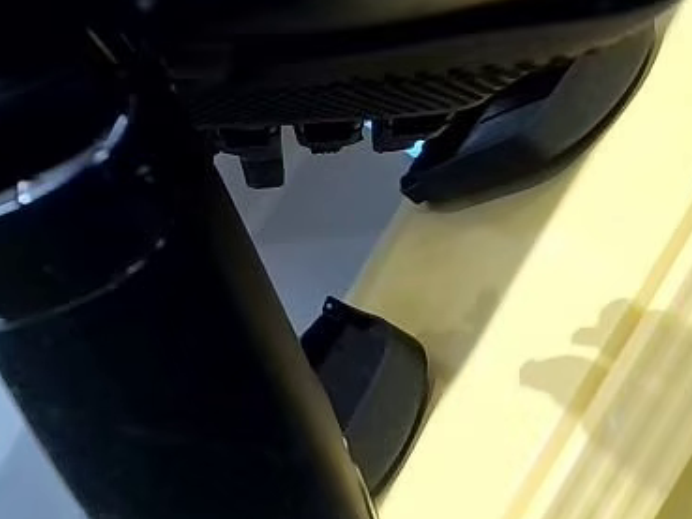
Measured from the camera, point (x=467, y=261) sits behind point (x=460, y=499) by 136 mm.
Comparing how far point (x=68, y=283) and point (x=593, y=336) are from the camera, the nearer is point (x=68, y=283).
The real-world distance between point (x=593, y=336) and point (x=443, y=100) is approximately 204 mm.
